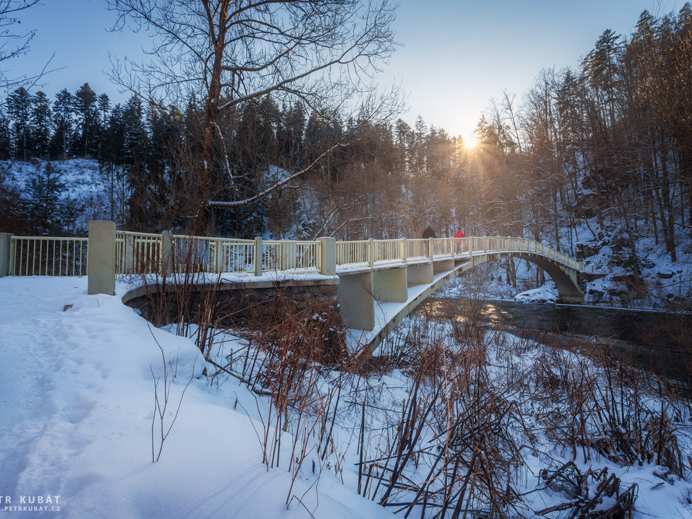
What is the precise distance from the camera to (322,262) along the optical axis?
320 inches

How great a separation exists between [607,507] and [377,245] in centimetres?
822

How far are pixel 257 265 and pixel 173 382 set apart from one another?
4.21 meters

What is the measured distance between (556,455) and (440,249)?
10.5 metres

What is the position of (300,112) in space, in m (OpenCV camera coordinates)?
(-1.61, -5.30, 11.45)

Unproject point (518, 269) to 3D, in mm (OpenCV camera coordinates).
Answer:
(16943, 991, 29827)

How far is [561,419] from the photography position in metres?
3.99

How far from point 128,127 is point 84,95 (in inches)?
1044

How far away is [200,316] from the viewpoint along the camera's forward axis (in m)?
4.09

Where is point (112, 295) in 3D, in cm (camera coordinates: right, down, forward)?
(-309, 48, 435)

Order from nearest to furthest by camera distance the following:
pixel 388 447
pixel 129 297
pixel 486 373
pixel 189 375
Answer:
pixel 388 447
pixel 189 375
pixel 486 373
pixel 129 297

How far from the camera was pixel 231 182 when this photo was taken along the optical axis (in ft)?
31.5

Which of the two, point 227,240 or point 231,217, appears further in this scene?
point 231,217

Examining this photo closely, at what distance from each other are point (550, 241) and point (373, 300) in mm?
24140

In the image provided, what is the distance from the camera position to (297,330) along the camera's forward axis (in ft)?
8.90

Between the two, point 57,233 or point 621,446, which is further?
point 57,233

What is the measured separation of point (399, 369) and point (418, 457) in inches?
178

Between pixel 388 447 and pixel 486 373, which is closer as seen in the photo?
pixel 388 447

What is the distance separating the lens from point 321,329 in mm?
4415

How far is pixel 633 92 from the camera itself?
41.1 feet

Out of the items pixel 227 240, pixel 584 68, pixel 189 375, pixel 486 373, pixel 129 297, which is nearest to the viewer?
pixel 189 375

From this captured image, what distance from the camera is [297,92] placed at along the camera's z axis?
990 cm

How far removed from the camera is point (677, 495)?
8.87 feet
